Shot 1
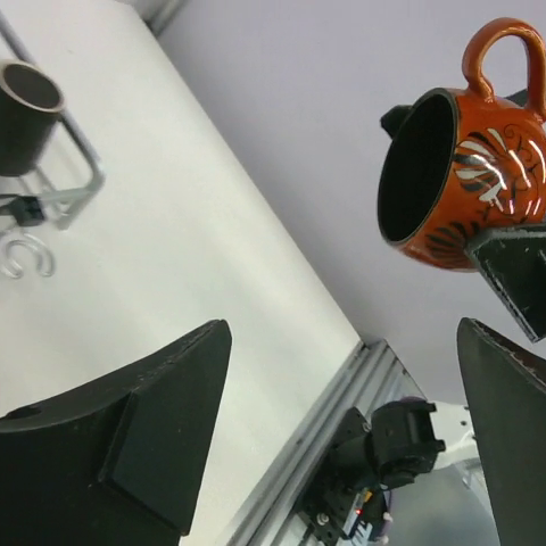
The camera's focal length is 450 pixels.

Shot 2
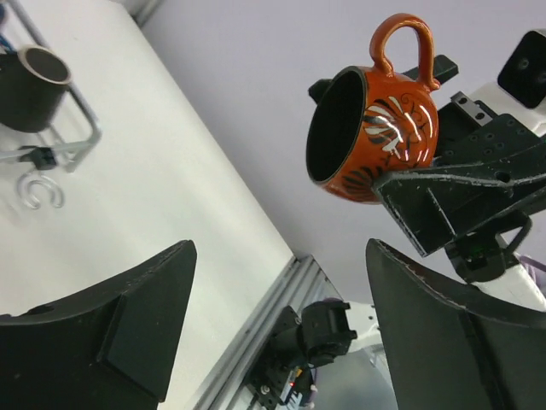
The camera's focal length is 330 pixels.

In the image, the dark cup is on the left.
